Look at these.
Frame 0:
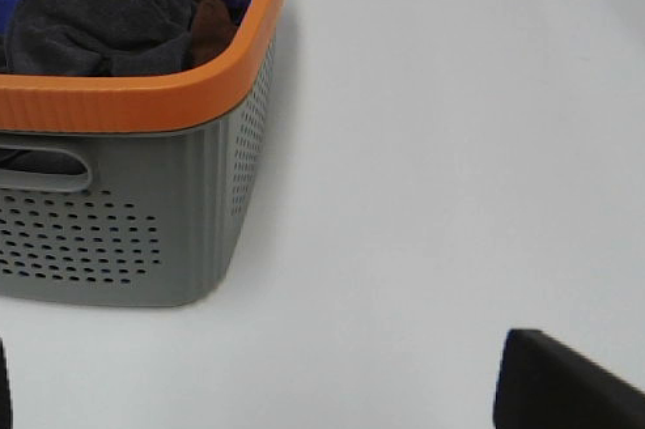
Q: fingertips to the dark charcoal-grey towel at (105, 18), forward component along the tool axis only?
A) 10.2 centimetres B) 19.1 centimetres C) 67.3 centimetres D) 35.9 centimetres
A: D
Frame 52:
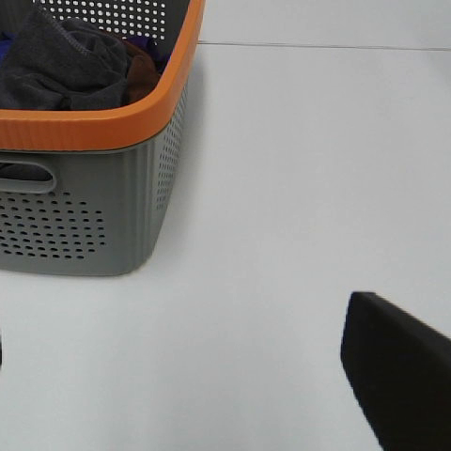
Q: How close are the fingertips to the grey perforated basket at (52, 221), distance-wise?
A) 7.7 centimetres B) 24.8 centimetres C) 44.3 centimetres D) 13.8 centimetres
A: B
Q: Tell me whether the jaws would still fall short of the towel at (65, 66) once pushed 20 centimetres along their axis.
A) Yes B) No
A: A
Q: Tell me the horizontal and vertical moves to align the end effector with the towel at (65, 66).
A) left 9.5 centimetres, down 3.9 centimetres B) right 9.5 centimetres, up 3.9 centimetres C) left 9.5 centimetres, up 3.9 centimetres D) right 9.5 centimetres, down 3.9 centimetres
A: C
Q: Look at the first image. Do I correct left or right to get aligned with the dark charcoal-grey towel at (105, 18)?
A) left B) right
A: A
